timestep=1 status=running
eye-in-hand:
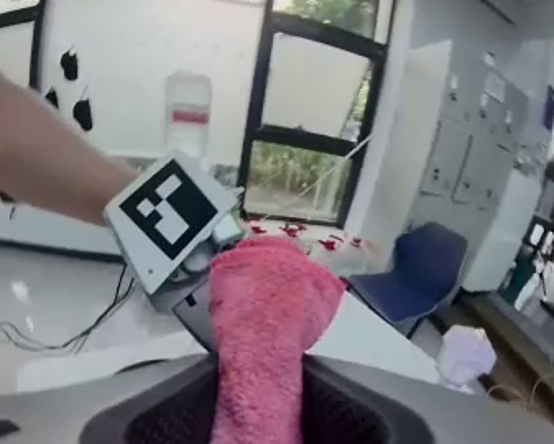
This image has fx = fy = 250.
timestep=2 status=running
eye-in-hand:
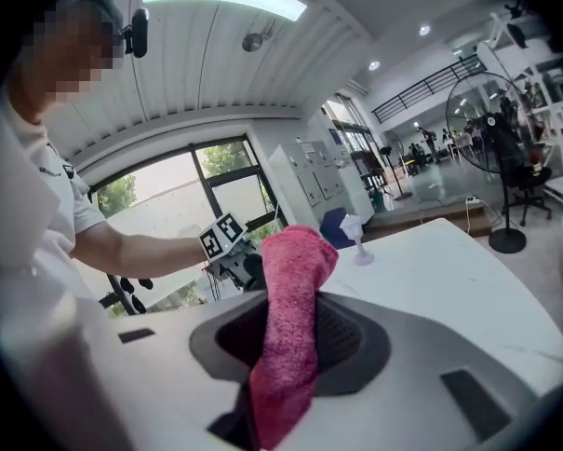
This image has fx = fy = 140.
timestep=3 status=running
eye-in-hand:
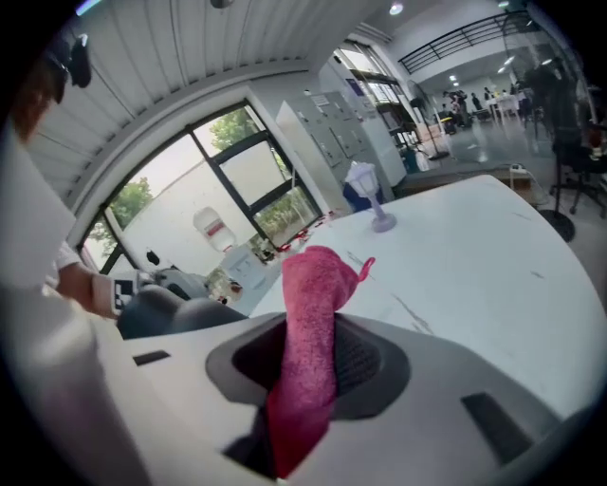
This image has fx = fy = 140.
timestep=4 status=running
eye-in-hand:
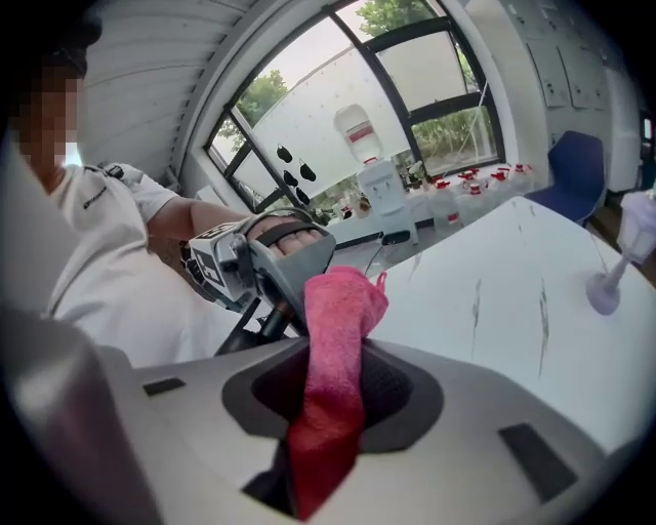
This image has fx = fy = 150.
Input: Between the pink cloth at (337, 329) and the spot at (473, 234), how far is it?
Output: ~0.42 meters
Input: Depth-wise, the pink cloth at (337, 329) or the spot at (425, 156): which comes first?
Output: the pink cloth at (337, 329)
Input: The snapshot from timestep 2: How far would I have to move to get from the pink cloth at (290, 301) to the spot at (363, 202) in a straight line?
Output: ~2.56 meters
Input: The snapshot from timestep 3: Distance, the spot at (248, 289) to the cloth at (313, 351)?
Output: ~1.49 meters
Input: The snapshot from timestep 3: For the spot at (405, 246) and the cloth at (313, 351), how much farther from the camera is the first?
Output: ~0.21 meters
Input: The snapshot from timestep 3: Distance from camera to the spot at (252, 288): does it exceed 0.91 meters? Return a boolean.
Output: true
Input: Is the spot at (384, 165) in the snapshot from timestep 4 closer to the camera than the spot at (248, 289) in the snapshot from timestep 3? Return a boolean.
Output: true
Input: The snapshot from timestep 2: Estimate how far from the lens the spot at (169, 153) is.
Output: ~1.68 meters
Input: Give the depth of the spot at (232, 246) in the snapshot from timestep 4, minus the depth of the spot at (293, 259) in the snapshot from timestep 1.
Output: 0.04 meters
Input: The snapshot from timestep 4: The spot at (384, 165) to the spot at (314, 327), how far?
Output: ~1.28 meters
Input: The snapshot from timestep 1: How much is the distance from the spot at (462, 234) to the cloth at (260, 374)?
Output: ~1.97 meters
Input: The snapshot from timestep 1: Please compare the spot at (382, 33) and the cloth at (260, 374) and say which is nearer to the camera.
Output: the cloth at (260, 374)
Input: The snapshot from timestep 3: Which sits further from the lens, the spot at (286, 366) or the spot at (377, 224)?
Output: the spot at (377, 224)
